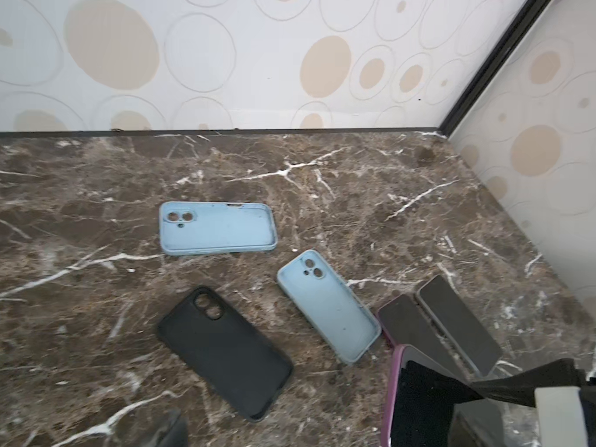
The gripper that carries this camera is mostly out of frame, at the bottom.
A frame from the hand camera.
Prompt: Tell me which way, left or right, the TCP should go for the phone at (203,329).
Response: left

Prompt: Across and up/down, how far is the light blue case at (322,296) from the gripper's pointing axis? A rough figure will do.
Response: Move the gripper 1 cm to the right and 14 cm down.

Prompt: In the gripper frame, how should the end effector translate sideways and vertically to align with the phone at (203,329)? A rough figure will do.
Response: The alignment correction needed for the phone at (203,329) in the tool frame is 13 cm to the left and 13 cm down.

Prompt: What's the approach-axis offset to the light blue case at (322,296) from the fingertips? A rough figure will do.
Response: That'd be 28 cm.

